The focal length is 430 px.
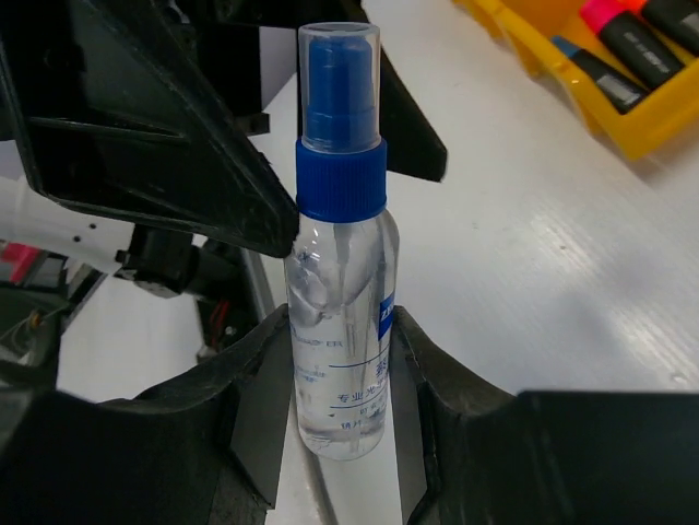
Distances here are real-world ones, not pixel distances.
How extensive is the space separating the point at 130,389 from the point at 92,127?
66.1 cm

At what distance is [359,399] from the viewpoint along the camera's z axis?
5.22 inches

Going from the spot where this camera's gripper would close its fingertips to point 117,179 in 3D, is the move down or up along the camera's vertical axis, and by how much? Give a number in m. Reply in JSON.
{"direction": "up", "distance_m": 0.043}

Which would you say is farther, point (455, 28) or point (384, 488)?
point (455, 28)

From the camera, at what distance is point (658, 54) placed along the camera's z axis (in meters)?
0.301

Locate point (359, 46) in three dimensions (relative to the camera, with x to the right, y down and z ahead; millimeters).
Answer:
(0, -44, 87)

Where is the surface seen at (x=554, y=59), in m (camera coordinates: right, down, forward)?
(0.129, -0.132, 0.280)

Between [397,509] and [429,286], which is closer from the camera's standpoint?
[397,509]

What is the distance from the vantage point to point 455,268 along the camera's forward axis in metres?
0.367

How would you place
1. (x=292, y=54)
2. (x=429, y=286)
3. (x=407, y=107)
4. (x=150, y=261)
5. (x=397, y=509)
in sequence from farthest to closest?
(x=292, y=54)
(x=150, y=261)
(x=429, y=286)
(x=397, y=509)
(x=407, y=107)

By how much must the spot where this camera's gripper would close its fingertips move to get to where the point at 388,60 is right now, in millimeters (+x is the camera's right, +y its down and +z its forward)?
(17, -97, 19)

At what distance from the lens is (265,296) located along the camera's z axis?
52.2 centimetres

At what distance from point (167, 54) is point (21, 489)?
0.096 metres

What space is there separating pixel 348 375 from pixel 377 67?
83 millimetres

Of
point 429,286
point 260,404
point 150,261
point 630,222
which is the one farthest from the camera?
point 150,261

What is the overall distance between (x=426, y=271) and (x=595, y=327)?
0.145m

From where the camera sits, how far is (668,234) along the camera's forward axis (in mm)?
274

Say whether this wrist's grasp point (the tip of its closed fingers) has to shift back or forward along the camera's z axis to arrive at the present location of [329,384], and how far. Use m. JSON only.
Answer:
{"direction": "back", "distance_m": 0.021}

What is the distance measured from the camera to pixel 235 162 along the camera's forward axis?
10.1cm

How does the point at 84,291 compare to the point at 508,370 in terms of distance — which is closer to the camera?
the point at 508,370

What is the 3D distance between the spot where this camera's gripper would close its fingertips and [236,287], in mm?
430

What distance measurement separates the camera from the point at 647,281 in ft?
0.896

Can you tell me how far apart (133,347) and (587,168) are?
0.704m

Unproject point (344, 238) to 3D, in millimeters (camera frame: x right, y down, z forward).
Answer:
(-4, -5, 106)

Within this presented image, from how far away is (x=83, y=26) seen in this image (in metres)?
0.110

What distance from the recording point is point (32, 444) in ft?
0.112
